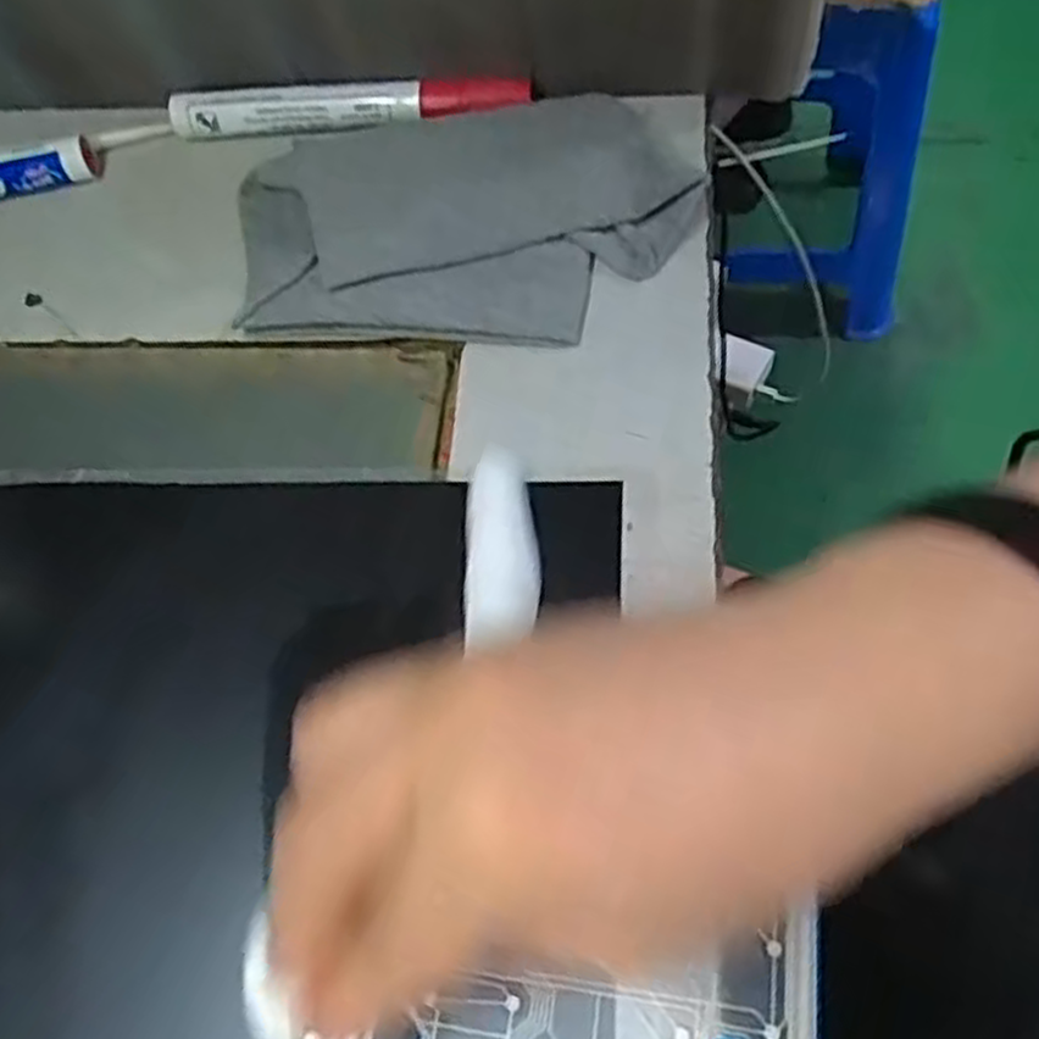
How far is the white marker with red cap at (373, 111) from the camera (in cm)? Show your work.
Opposite edges: (170, 118), (532, 93)
Physical size ≈ 13.9 cm
Size in pixels = √((532 - 170)² + (118 - 93)²) = 363 px
Focal length ≈ 940 px
Depth = focal length × physical size / size in pixels = 940 × 13.9 / 363 = 36.0 cm
